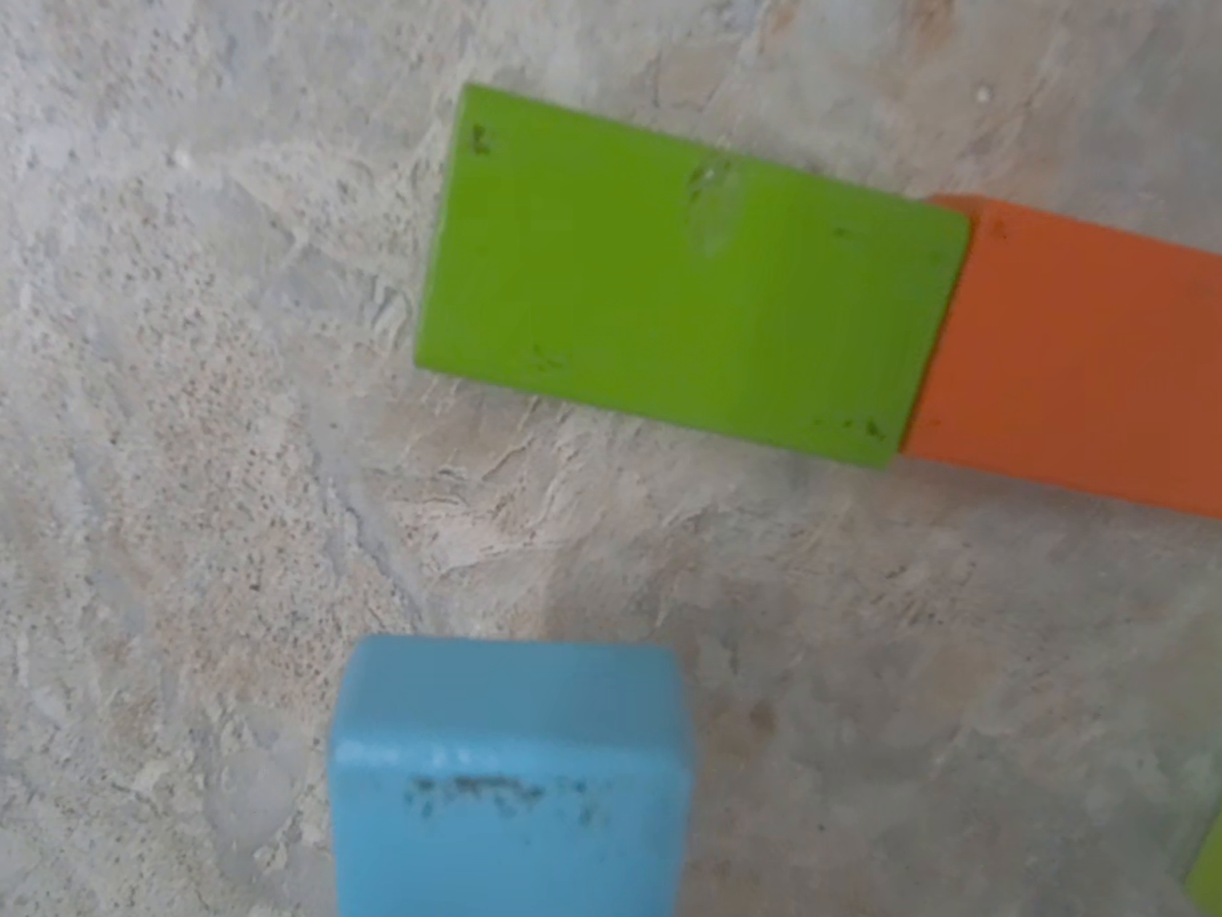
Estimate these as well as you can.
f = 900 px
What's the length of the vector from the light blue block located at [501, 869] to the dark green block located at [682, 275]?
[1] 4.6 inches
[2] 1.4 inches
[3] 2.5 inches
[3]
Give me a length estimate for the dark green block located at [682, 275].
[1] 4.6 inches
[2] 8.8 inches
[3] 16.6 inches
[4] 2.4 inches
[4]
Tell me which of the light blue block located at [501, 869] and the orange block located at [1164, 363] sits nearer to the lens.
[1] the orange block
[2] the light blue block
[2]
